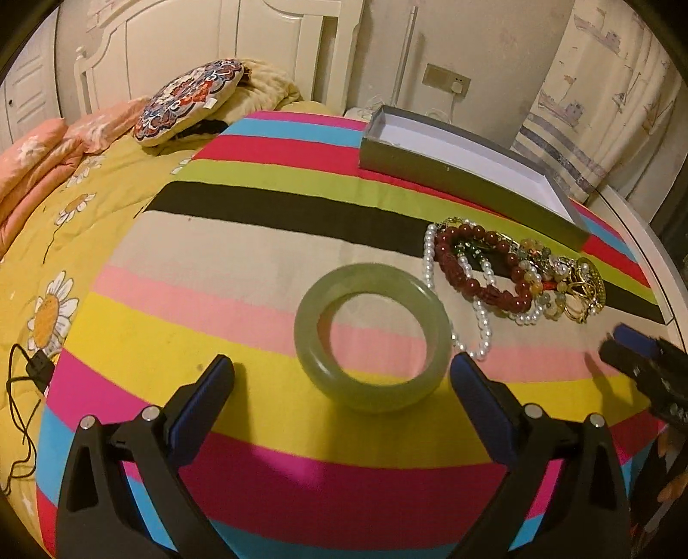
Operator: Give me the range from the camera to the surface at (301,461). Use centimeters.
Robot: 9.8
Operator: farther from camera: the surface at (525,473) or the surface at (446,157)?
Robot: surface at (446,157)
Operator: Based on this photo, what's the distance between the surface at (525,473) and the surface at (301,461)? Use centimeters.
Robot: 9.1
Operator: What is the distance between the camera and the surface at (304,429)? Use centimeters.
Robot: 10.7
